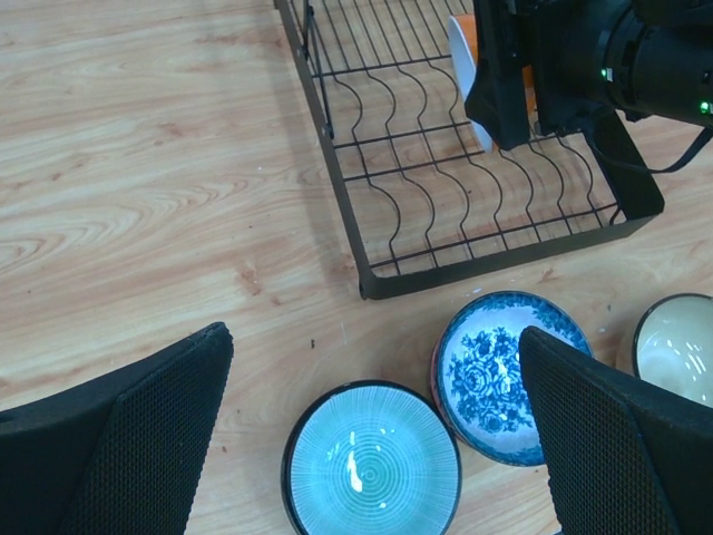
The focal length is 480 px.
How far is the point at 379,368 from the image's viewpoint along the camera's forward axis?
416 millimetres

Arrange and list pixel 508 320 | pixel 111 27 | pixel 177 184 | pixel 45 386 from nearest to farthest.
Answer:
pixel 508 320 < pixel 45 386 < pixel 177 184 < pixel 111 27

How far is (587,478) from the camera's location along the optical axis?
0.10 m

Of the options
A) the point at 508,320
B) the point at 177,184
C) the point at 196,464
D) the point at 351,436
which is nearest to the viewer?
the point at 196,464

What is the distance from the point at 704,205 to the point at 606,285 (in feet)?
0.55

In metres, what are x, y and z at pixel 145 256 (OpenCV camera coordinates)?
(-0.189, -0.009, 0.438)

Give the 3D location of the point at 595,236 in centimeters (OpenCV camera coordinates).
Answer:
(22.7, -2.9, 44.7)

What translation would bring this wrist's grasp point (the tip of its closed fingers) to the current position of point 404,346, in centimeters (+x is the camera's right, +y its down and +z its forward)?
(3.8, 5.0, 27.7)

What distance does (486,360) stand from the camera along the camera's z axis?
373mm

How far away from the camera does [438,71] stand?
21.27 inches

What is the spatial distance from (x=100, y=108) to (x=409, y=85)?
32.1 centimetres

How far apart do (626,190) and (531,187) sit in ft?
0.30

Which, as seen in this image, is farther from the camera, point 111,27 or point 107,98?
point 111,27

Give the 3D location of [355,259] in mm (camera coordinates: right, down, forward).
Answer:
(0, -7, 417)

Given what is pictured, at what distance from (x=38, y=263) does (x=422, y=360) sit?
1.138 ft

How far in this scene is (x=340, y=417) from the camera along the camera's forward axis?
1.074 ft

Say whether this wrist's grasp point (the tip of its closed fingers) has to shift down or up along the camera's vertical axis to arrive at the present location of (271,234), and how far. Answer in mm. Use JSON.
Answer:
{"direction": "up", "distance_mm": 51}

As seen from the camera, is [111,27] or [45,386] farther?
[111,27]

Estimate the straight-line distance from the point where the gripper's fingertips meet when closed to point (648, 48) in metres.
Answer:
0.19

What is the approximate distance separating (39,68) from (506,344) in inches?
20.95

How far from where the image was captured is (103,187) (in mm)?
460

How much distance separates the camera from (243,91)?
0.52 metres

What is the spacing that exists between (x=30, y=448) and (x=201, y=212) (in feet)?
1.35

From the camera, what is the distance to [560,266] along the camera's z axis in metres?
0.47

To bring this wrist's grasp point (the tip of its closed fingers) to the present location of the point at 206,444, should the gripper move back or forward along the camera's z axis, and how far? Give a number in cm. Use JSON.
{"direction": "back", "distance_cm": 1.8}

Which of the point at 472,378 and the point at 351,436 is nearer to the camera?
the point at 351,436

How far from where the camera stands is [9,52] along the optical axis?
0.51 meters
